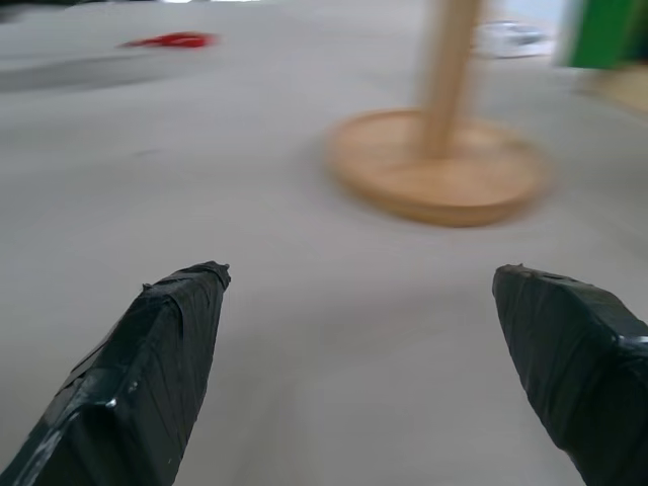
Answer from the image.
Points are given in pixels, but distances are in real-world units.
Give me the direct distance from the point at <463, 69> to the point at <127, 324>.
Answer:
20.6 cm.
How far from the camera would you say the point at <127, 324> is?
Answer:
6.5 cm.
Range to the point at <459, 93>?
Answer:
21.5 cm.
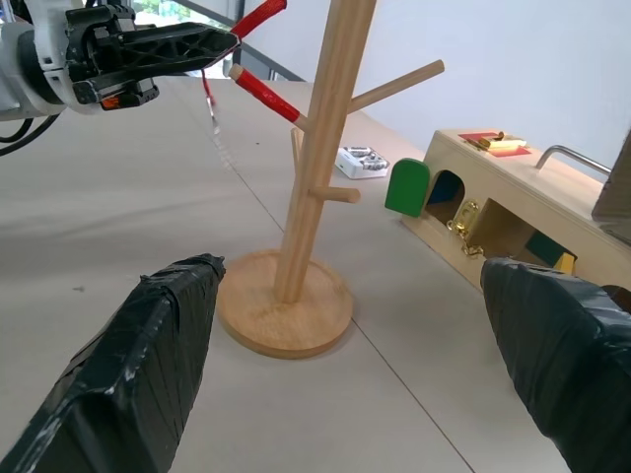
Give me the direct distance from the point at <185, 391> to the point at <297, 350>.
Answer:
25.2 cm.
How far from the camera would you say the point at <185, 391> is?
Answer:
7.8 cm.
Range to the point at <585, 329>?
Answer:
6.4 cm.
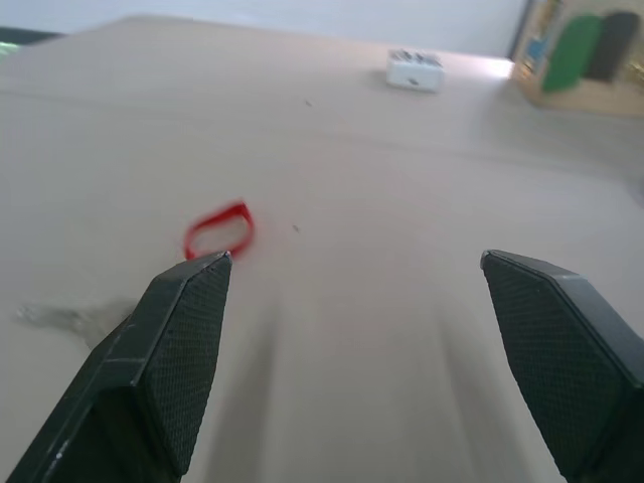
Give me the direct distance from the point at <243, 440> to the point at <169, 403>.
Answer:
5.8 cm.
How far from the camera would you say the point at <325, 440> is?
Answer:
11.5 cm.
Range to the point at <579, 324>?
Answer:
6.5 cm.
